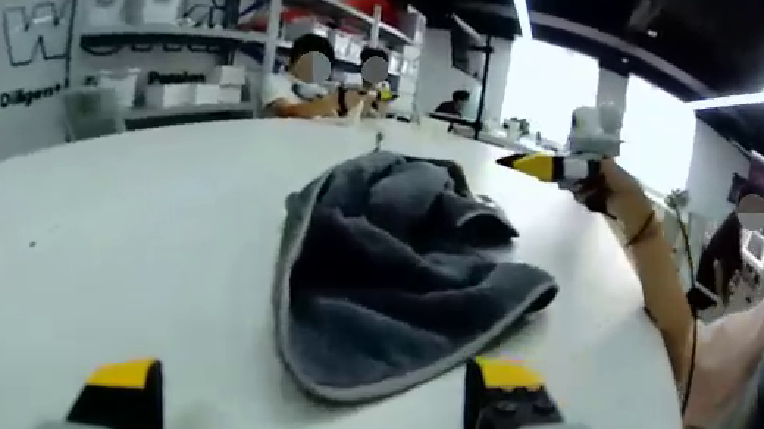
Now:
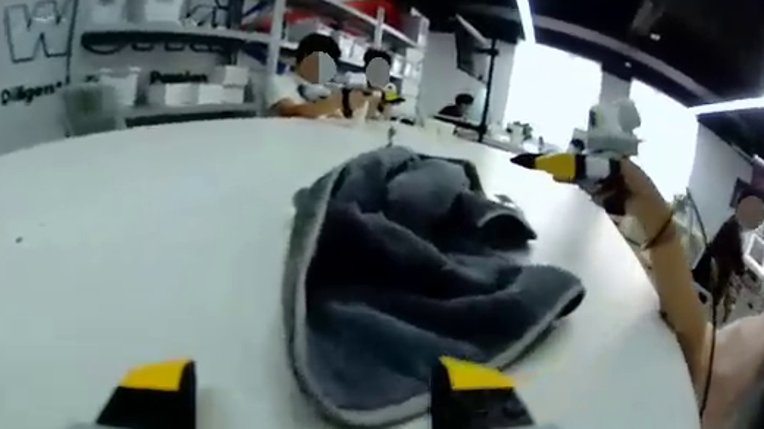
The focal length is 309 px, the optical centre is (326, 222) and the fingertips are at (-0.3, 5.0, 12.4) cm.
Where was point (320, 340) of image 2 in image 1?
[303, 328]
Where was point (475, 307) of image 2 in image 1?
[447, 301]
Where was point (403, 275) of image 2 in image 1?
[380, 273]
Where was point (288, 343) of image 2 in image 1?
[275, 332]
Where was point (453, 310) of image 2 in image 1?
[426, 304]
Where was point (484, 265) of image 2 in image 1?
[459, 262]
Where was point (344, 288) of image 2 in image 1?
[327, 285]
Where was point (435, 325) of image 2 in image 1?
[409, 317]
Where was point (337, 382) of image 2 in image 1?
[317, 364]
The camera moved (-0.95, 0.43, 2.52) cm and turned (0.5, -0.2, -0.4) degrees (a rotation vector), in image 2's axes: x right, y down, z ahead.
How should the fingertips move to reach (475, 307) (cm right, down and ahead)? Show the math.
Match in image 1: (447, 301)
Lens distortion: too large to triangulate
Depth by eye ~ 17.4 cm
Right of the camera ~ 9.4 cm
Down from the camera ~ 5.4 cm
Offset = (right, down, depth) - fingertips = (9.4, 5.4, 17.4) - (-0.3, 5.0, 12.4) = (9.7, 0.4, 5.0) cm
Is that point where the fingertips would close? no
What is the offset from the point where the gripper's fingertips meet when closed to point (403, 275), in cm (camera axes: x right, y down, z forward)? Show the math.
Match in image 1: (380, 273)
Lens distortion: small
With the camera's turn undone = (380, 273) rotated by (-0.5, 0.2, 0.4) degrees = (381, 276)
Parallax in x = 381 - 403 = -22 px
Pixels from centre = 381 - 326 = 55 px
Depth = (focal length * move right - pixels from centre * move ahead) / parallax = (309 * (-0.95) - 55 * 2.52) / (-22) = (-293.55 - 138.6) / (-22) = -432.15 / (-22) = 19.6 cm
Right of the camera ~ 5.1 cm
Down from the camera ~ 3.5 cm
Offset = (right, down, depth) - fingertips = (5.1, 3.5, 19.6) - (-0.3, 5.0, 12.4) = (5.4, -1.5, 7.2) cm
Is that point where the fingertips would close? no
